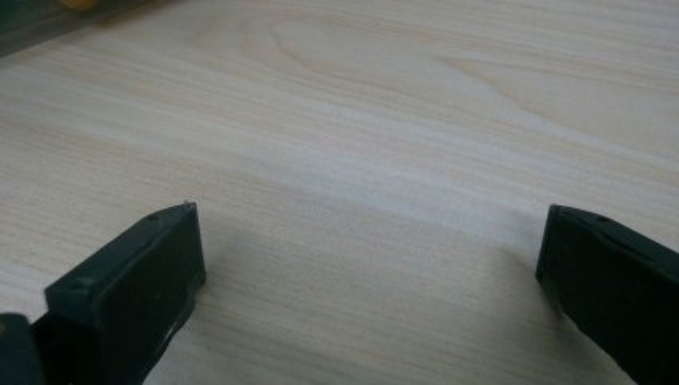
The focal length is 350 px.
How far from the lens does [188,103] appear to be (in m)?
0.13

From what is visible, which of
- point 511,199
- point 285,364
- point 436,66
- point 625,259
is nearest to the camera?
point 625,259

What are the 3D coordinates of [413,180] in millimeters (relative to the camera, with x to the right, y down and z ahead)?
(24, -4, 112)

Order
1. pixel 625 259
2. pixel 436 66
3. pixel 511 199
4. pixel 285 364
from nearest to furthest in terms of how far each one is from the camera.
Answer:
pixel 625 259, pixel 285 364, pixel 511 199, pixel 436 66

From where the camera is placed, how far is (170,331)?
0.07m

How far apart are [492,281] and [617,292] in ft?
0.11

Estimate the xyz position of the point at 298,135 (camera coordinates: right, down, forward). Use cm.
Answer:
(-1.4, -1.9, 12.0)

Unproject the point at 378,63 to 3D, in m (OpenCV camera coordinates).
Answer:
(0.016, -0.050, 0.135)

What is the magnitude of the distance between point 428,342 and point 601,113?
0.10 m

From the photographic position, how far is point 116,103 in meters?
0.13

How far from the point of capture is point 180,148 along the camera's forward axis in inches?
4.65

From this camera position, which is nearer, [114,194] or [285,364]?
[285,364]

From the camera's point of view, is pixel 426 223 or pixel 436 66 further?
pixel 436 66

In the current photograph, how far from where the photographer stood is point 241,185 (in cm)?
11.2

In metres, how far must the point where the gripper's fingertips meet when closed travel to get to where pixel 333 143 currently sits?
0.03

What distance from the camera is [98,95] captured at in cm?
12.9

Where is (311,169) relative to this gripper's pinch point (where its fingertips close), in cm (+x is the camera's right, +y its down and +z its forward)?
(-1.8, -1.4, 0.2)

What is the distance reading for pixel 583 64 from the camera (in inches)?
5.31

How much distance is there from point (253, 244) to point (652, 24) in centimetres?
18.2

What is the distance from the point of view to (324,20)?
0.15 meters

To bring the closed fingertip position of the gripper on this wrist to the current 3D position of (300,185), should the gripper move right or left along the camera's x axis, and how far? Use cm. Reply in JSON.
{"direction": "left", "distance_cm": 2.1}

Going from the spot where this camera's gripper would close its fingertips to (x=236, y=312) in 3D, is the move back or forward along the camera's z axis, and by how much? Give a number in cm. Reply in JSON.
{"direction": "back", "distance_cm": 1.8}

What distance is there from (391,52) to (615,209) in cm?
9.4

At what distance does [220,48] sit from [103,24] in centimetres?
5.4

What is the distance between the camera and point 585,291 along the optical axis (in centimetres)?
7.2

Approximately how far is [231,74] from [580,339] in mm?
140
